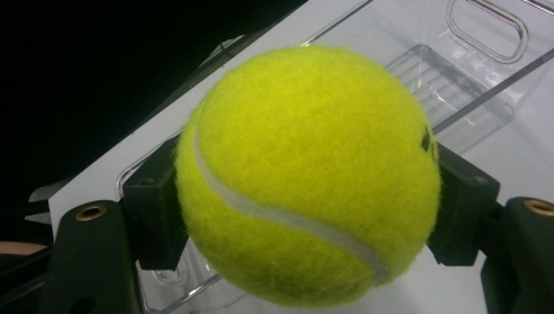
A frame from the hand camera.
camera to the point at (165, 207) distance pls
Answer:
Somewhere near 7.2 centimetres.
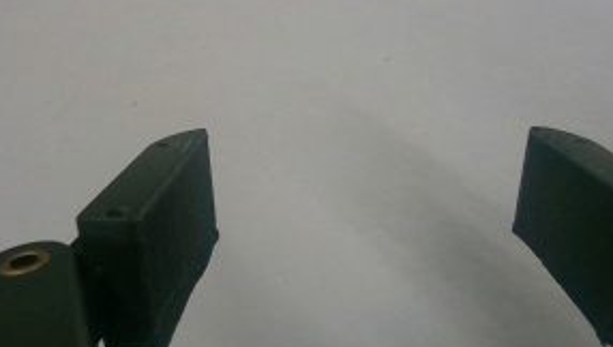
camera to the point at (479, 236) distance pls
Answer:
Somewhere near 13.5 centimetres.
